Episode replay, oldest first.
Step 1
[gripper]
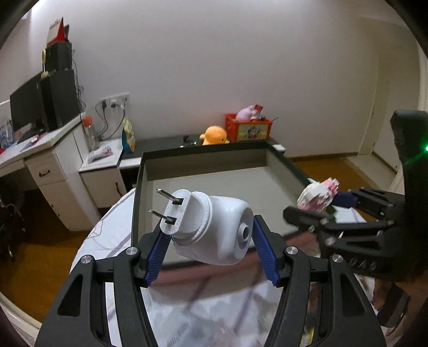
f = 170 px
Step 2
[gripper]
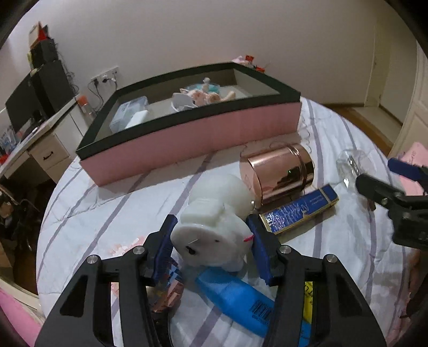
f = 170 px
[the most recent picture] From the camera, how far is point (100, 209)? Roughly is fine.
roughly 15 cm
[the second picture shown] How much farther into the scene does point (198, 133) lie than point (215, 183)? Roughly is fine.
roughly 6 cm
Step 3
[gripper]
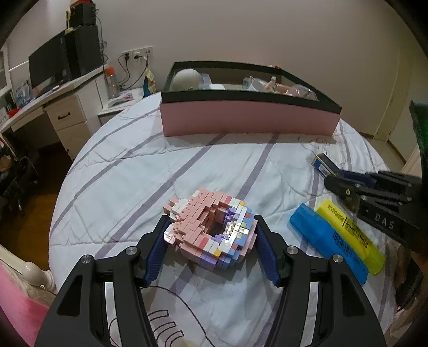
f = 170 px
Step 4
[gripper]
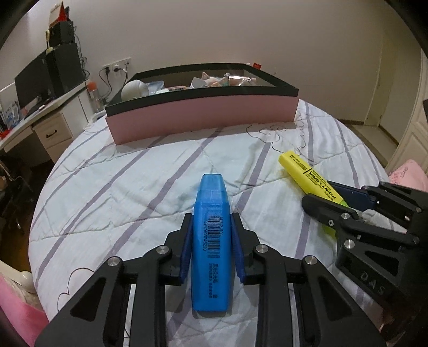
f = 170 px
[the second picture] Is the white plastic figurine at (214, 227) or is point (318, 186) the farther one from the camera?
point (318, 186)
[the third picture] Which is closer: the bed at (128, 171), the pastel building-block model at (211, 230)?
the pastel building-block model
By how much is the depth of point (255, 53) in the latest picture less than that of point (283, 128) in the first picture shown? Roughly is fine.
40 cm
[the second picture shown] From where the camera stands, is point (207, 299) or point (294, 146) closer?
point (207, 299)
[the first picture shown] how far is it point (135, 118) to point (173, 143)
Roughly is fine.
roughly 36 cm
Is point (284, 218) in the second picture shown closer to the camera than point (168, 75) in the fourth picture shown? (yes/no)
yes
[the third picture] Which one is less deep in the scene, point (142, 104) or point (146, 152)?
point (146, 152)
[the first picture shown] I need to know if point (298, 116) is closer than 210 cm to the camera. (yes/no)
yes
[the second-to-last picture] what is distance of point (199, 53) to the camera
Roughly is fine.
roughly 99 cm
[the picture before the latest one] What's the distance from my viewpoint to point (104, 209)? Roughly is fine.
roughly 12 cm
